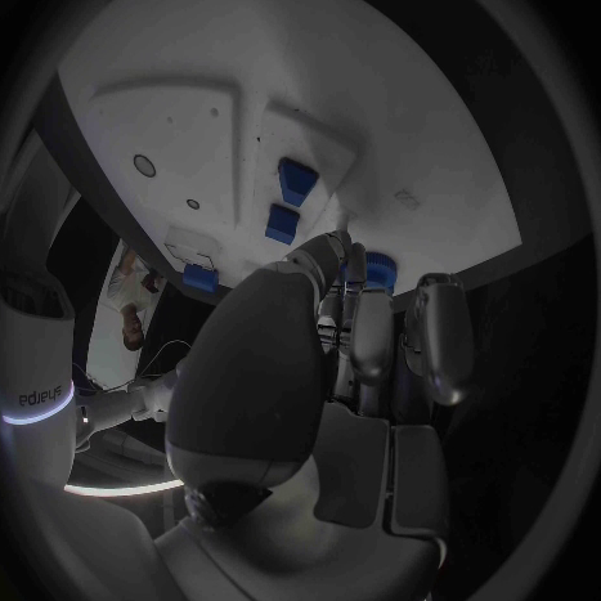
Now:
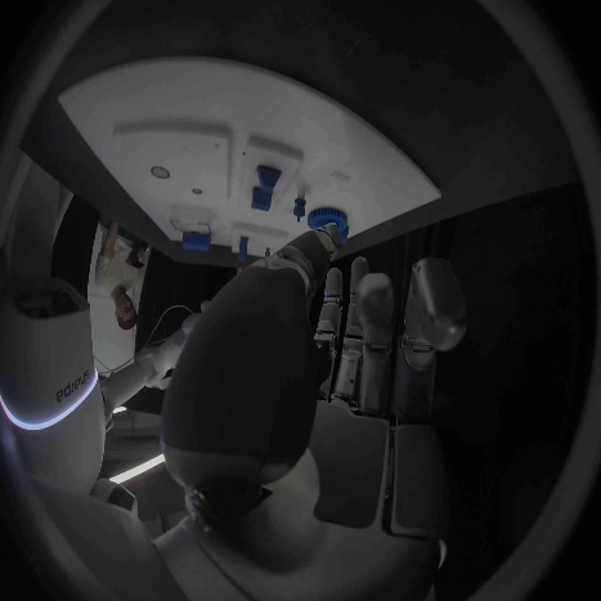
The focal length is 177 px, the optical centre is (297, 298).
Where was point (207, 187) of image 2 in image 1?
[206, 198]
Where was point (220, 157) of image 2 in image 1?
[221, 139]
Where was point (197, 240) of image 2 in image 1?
[200, 275]
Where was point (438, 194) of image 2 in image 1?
[519, 240]
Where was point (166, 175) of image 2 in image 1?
[152, 172]
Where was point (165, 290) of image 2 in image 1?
[176, 322]
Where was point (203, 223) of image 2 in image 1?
[204, 254]
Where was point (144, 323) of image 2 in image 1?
[150, 349]
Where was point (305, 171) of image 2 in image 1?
[355, 183]
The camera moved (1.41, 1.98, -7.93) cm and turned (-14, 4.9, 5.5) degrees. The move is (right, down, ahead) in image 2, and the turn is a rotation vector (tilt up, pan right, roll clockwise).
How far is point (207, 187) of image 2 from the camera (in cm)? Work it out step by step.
Match in image 1: (206, 198)
Lens distortion: too large to triangulate
Estimated depth ≈ 18.0 cm
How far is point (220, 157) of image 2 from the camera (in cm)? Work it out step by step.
Match in image 1: (221, 139)
Lens distortion: too large to triangulate
Estimated depth ≈ 13.7 cm
